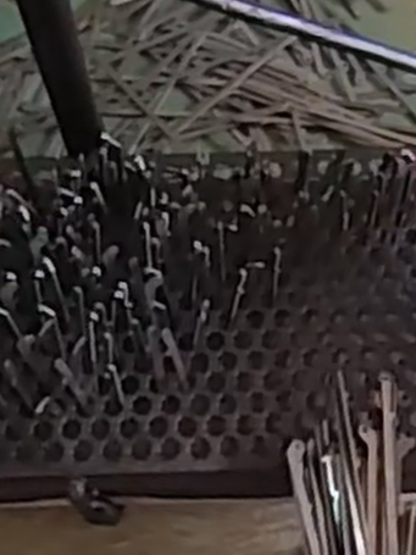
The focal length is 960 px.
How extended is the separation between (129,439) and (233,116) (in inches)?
8.57

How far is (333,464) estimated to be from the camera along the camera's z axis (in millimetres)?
376

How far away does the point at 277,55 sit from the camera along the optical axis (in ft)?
1.812

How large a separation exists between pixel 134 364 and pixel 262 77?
214 millimetres

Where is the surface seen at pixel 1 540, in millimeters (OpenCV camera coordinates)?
(-96, 122, 465)

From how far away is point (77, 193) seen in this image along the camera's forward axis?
39.9cm

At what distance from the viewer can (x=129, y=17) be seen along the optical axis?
568 millimetres

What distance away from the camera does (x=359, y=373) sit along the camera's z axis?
1.353 ft

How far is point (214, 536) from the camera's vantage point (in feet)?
1.505

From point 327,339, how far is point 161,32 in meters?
0.243

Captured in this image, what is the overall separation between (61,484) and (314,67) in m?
0.283

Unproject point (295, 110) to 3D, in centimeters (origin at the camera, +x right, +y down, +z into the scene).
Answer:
(5.0, -9.5, 53.7)

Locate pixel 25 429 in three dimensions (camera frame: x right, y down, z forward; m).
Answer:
(-0.075, 0.062, 0.404)

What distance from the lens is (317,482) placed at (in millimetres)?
373

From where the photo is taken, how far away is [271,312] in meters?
0.409

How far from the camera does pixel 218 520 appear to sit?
46.1cm
